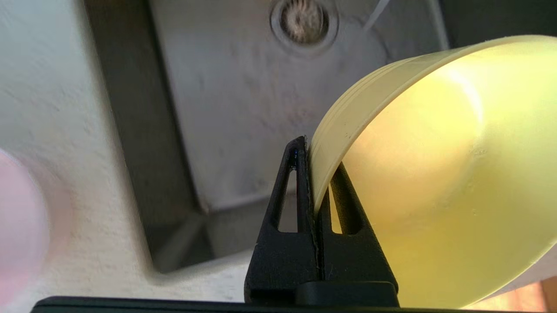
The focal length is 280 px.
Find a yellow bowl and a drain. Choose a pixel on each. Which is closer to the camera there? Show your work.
Yellow bowl: at (437, 131), depth: about 16.6 cm
Drain: at (304, 18), depth: about 46.6 cm
Depths: 16.6 < 46.6
Closer to the camera: yellow bowl
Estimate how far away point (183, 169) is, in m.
0.43
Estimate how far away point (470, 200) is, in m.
0.18
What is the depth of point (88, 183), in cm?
21.8
